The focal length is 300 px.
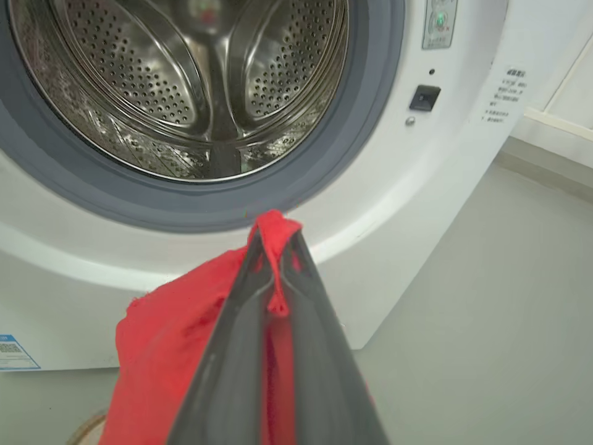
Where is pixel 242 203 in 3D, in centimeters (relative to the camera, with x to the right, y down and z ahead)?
(-5.9, -2.0, 32.7)

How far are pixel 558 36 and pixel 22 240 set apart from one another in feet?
1.71

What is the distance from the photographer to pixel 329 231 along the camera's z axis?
36.6 cm

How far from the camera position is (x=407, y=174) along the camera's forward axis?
1.063 ft

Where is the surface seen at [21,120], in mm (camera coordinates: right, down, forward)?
(-228, -85, 235)

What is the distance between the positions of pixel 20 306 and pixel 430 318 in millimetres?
731

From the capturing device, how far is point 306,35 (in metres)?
0.57

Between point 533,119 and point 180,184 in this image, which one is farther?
point 533,119

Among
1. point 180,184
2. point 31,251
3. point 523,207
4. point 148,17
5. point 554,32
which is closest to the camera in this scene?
point 554,32

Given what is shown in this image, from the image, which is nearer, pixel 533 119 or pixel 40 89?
pixel 40 89

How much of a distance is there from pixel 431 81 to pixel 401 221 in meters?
0.15

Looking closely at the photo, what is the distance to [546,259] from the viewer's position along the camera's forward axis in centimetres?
93.2

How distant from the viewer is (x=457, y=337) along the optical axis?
0.67m

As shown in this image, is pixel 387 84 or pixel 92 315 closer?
pixel 387 84

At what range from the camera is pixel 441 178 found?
1.043 feet

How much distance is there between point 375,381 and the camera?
22.22 inches

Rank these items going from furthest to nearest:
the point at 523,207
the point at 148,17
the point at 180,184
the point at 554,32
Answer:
the point at 523,207, the point at 148,17, the point at 180,184, the point at 554,32

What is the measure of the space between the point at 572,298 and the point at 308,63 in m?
0.92

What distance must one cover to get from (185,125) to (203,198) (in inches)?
14.32

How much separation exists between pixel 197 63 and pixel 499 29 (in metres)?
0.50

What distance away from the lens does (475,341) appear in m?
0.67

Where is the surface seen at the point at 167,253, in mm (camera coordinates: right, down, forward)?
(-150, 36, 348)

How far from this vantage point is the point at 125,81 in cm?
56.6
